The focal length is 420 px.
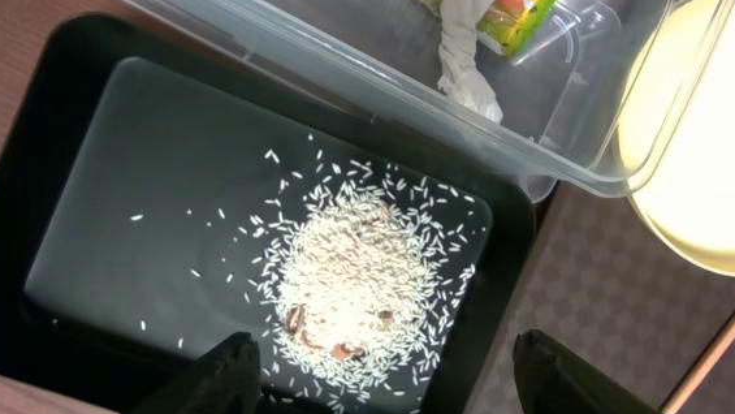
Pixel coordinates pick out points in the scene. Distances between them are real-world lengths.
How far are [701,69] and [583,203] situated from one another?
0.116m

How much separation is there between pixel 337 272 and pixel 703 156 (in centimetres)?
25.8

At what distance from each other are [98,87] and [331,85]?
5.43 inches

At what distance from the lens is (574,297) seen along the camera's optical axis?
10.89 inches

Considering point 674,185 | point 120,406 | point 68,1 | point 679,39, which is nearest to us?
point 679,39

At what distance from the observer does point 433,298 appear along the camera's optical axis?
0.888 feet

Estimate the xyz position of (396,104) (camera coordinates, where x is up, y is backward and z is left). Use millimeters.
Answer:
(49, -204, -14)

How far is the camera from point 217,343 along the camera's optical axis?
0.263m

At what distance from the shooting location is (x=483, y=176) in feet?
0.821

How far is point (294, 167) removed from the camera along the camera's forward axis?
262 mm

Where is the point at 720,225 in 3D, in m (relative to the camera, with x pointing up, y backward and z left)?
(-0.013, -0.277, -0.242)

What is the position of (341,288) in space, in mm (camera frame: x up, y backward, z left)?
(-51, -265, 16)

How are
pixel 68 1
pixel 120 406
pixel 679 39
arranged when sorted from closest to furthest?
pixel 679 39 → pixel 120 406 → pixel 68 1

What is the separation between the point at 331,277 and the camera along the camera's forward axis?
264mm

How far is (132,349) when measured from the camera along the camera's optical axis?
0.854 feet

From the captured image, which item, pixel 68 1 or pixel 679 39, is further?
pixel 68 1

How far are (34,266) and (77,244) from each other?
27 mm

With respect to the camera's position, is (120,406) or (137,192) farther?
(137,192)

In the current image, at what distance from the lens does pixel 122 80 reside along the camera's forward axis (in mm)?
255

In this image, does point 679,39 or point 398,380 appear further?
point 398,380

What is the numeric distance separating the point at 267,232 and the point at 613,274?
0.755 feet

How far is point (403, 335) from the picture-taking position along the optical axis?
0.884 ft

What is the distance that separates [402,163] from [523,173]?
7.3 cm
